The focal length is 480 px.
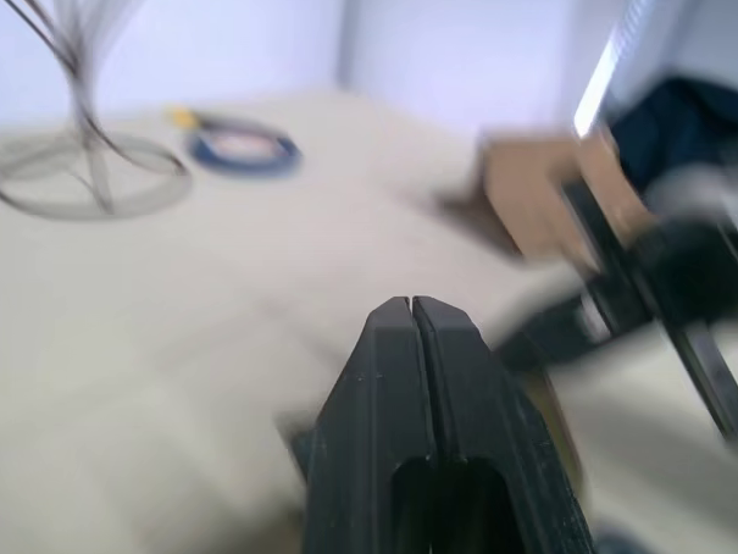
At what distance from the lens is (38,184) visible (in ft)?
1.341

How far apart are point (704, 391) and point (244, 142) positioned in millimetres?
512

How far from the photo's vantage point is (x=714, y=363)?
16.1cm

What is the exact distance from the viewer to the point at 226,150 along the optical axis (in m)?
0.534

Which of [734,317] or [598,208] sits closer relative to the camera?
[734,317]

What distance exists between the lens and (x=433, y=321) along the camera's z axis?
0.080 metres

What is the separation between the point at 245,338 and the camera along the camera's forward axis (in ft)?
0.969

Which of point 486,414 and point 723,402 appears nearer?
point 486,414

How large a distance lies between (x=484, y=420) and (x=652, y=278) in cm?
13.0

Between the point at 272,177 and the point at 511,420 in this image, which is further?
the point at 272,177

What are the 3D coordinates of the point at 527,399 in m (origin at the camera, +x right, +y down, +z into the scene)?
(0.022, 0.017, 0.068)

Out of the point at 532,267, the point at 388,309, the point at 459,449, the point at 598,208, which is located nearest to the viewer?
the point at 459,449

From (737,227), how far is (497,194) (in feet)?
0.986

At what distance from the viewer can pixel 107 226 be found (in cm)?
38.0

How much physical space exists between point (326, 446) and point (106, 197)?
1.391ft

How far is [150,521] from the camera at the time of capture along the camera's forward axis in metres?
0.197

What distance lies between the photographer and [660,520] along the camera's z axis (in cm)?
21.8

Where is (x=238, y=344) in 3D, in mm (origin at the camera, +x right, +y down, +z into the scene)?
(-78, 41, 289)

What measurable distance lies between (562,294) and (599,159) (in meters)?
0.359

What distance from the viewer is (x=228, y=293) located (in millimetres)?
329

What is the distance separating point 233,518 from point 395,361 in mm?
170

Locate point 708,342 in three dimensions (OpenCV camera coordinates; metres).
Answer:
(0.113, 0.022, 0.161)

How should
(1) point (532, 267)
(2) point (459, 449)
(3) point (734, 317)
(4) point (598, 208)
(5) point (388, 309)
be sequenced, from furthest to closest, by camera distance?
(1) point (532, 267) > (4) point (598, 208) > (3) point (734, 317) > (5) point (388, 309) > (2) point (459, 449)
